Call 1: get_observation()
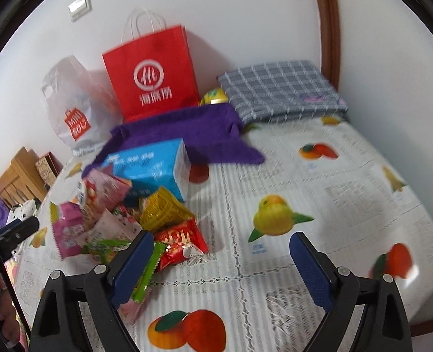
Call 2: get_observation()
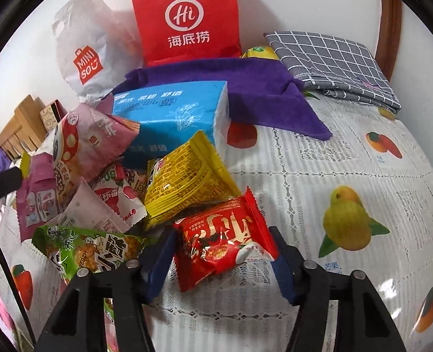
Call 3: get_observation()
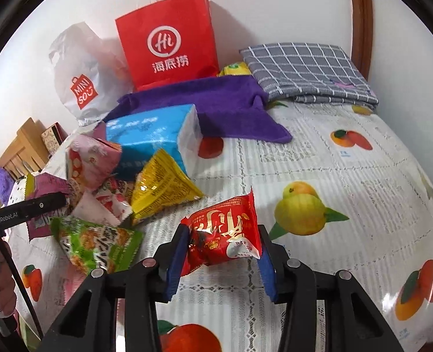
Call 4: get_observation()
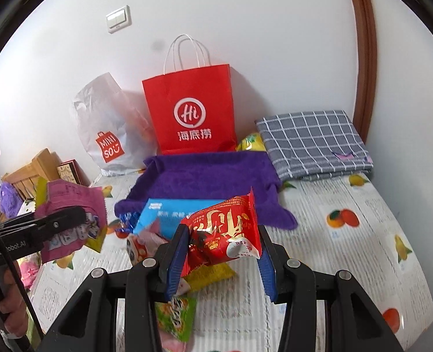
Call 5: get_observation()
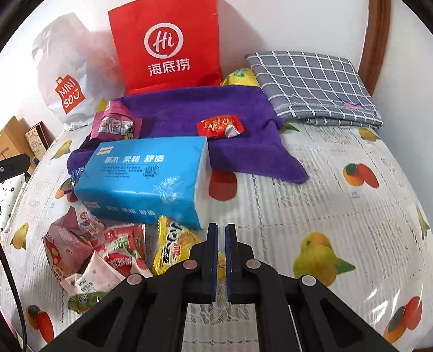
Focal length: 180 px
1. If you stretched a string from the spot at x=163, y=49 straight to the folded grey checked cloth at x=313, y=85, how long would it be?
34.3 centimetres
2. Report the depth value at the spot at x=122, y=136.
26.4 centimetres
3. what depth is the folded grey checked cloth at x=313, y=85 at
33.8 centimetres
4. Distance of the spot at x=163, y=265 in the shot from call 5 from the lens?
12.7 centimetres
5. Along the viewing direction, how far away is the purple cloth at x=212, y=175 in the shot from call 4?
46.5 centimetres
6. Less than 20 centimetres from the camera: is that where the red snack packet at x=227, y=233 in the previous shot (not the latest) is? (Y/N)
Y
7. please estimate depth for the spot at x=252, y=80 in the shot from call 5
35.2 centimetres
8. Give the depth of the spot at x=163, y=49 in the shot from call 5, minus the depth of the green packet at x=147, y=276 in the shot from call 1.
14.0 centimetres
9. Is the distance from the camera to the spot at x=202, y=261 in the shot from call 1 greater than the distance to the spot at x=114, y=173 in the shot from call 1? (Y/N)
N
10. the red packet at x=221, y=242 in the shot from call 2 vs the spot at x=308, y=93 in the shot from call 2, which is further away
the spot at x=308, y=93 in the shot from call 2
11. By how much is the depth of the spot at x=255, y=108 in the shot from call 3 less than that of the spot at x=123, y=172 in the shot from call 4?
31.5 centimetres
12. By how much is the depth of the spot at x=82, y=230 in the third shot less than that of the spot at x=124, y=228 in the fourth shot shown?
22.0 centimetres
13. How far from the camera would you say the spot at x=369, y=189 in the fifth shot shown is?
19.9 centimetres
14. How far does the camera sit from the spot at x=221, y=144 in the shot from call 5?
21.7 centimetres
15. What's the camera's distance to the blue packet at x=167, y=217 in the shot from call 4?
28.5 centimetres
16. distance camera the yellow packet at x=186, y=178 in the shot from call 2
10.4 centimetres
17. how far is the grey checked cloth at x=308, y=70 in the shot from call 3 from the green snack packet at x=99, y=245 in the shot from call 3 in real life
51.4 centimetres
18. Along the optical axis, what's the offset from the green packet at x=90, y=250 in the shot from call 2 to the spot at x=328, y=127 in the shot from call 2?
12.4 centimetres
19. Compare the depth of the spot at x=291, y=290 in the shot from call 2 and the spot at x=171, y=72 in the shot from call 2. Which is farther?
the spot at x=171, y=72 in the shot from call 2
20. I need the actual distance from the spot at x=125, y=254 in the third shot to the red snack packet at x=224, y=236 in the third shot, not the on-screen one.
9.6 centimetres
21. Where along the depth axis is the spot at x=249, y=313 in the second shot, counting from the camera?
8.8 centimetres
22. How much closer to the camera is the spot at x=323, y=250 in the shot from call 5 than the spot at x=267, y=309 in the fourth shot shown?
3.6 centimetres
